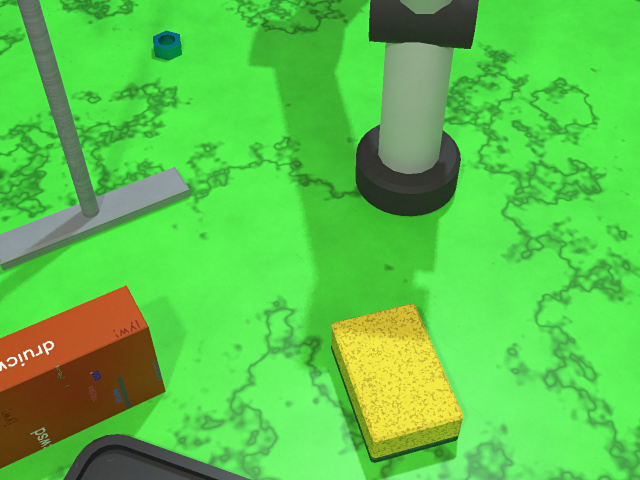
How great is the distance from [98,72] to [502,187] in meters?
0.39

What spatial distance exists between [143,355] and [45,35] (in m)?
0.22

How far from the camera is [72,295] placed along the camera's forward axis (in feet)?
2.29

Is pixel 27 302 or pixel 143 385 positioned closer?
pixel 143 385

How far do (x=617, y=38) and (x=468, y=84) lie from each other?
0.550ft

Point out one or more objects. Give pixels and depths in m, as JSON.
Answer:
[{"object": "sponge", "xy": [395, 383], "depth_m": 0.609}]

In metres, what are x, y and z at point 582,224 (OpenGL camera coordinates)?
(0.214, 0.013, -0.741)

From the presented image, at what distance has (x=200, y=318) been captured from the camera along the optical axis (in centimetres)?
68.3

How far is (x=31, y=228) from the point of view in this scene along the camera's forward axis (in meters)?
0.72

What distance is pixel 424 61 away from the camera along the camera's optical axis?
0.64m

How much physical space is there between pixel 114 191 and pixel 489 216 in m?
0.31

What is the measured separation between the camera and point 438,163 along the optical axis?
2.416ft

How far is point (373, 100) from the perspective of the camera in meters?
0.84

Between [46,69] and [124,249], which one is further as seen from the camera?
[124,249]

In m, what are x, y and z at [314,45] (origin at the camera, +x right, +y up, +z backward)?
(-0.005, 0.190, -0.888)

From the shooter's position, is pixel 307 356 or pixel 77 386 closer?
pixel 77 386

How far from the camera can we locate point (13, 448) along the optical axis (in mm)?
596

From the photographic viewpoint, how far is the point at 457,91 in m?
0.84
